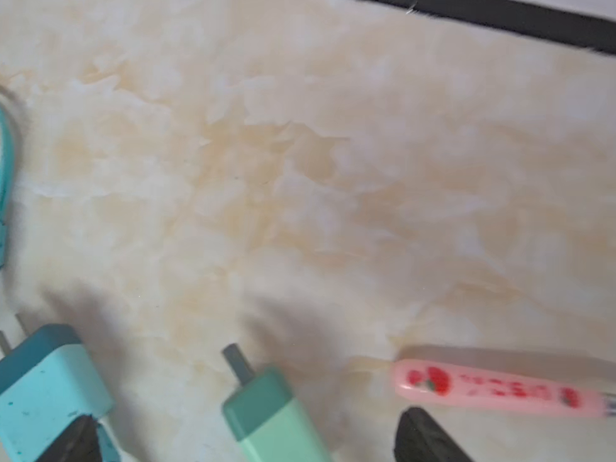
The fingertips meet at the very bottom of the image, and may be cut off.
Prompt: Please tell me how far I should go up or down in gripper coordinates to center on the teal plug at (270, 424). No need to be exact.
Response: down: 5cm

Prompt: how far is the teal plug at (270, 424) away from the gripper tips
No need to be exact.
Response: 7cm

